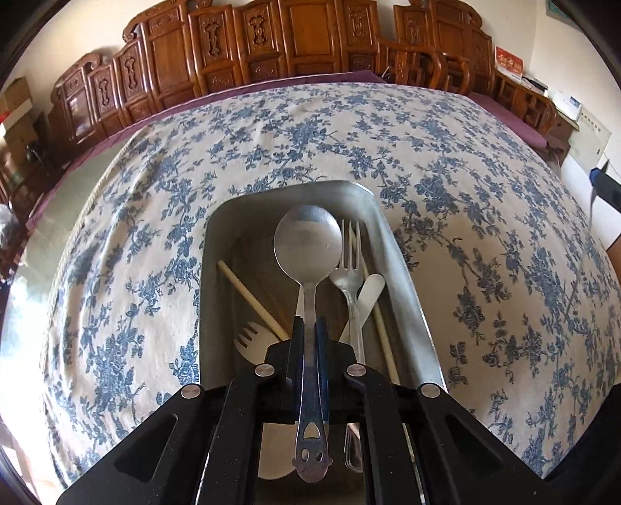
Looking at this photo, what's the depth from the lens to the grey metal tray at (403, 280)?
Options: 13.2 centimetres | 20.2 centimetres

13.2 centimetres

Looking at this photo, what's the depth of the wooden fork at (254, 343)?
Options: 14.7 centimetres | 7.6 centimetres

14.7 centimetres

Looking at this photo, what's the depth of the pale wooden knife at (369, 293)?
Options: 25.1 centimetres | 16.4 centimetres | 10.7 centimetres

16.4 centimetres

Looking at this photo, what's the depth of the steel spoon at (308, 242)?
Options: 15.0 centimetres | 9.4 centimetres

15.0 centimetres

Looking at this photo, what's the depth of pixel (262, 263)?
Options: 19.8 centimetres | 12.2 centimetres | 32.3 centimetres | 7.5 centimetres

19.8 centimetres

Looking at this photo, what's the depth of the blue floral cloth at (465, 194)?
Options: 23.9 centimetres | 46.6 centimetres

23.9 centimetres

